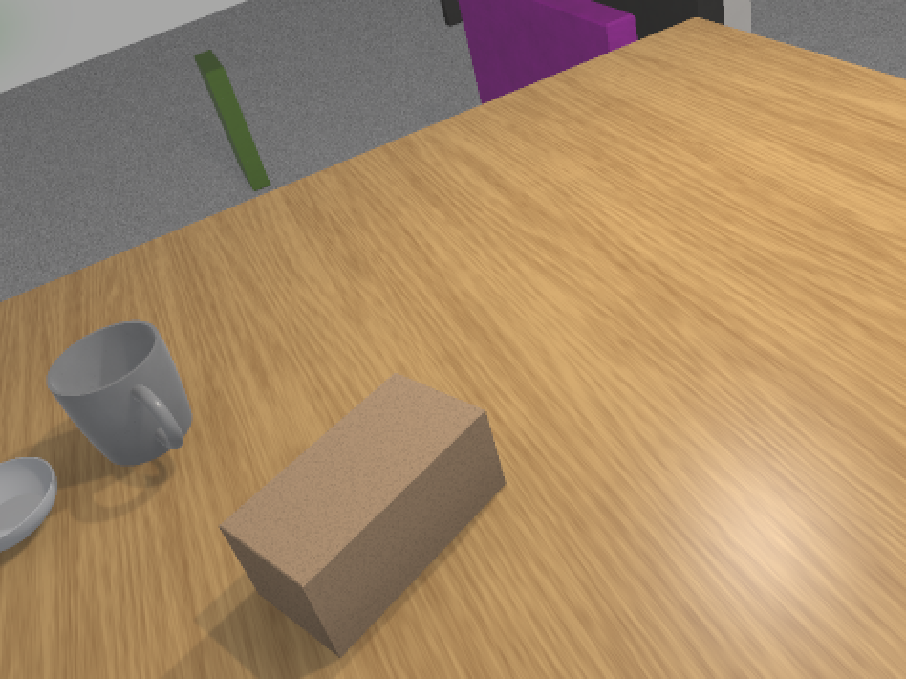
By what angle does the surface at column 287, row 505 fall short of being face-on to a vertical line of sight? 0°
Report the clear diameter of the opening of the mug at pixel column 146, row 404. 7 centimeters
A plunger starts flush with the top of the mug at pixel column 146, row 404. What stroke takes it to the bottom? 7 centimeters
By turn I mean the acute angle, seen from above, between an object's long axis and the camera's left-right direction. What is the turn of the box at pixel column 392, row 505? 48°
